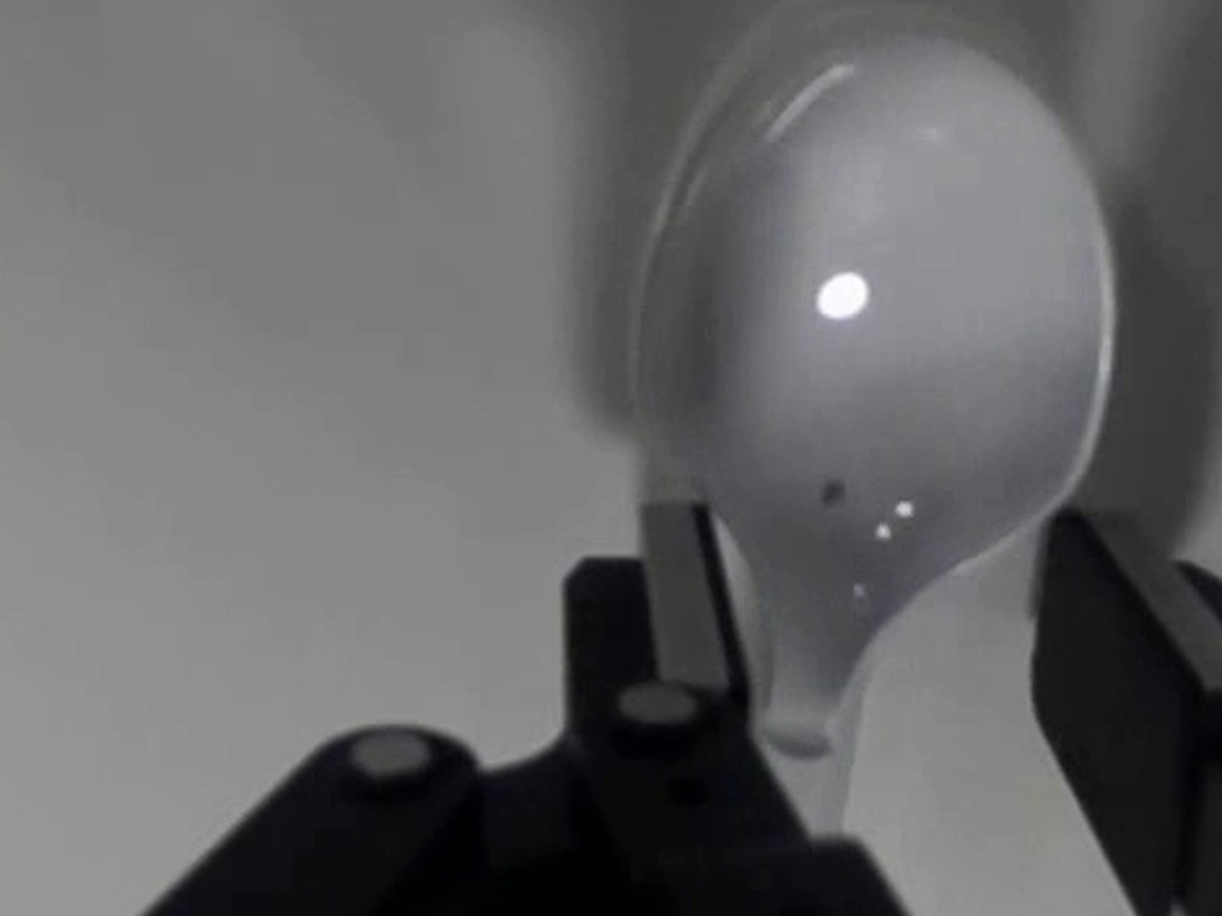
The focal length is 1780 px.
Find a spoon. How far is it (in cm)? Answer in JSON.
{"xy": [880, 273], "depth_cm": 16.2}
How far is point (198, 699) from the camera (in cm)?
19.2
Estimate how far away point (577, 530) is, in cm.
17.8
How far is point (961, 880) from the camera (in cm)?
18.6
